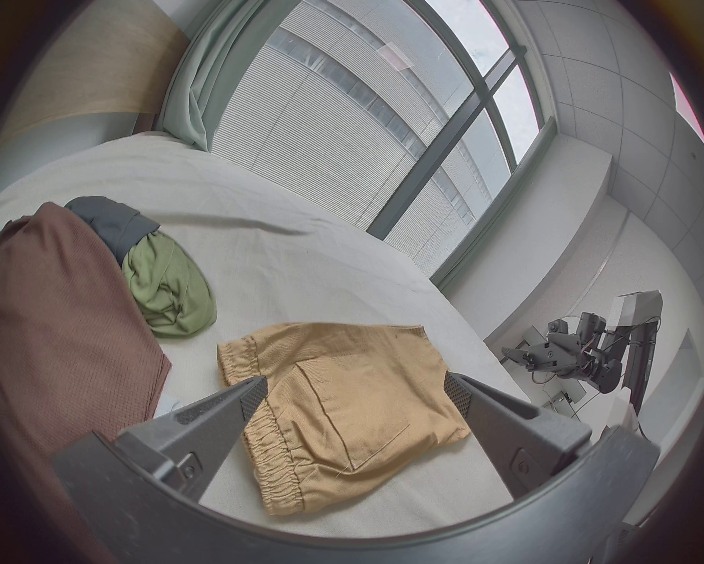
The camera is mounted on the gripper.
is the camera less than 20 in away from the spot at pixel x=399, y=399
yes

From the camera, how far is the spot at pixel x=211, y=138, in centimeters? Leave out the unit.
64.9

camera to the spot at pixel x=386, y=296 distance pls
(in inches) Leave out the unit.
22.6

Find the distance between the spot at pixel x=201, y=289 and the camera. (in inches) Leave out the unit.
7.2

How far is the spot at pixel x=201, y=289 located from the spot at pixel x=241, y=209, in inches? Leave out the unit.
13.6

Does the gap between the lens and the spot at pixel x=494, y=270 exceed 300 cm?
no

